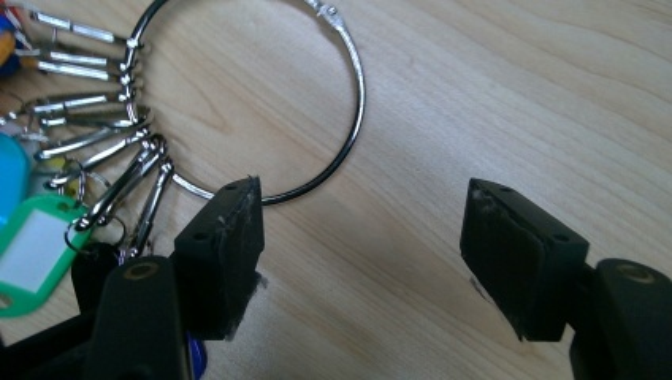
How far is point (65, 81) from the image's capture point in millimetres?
129

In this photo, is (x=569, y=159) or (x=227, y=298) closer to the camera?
(x=227, y=298)

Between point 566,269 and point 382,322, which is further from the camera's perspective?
point 382,322

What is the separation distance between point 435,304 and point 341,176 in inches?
2.40

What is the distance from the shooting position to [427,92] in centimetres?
13.5

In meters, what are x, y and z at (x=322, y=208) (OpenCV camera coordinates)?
(-0.005, 0.007, 0.132)

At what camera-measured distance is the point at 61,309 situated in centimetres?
12.3

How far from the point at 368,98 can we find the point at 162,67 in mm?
80

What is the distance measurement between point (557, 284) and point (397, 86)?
0.092 meters

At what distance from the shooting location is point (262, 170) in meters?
0.131

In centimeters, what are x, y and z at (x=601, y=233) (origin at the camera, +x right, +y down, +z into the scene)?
(10.6, 1.8, 13.6)

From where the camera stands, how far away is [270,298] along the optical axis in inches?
5.07

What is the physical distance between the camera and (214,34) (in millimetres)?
133

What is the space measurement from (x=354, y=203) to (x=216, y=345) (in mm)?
74

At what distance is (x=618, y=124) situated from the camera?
13.8 cm

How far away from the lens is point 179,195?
0.129 m

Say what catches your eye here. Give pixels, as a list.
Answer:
- ring (357, 124)

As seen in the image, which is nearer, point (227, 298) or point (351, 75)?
point (227, 298)
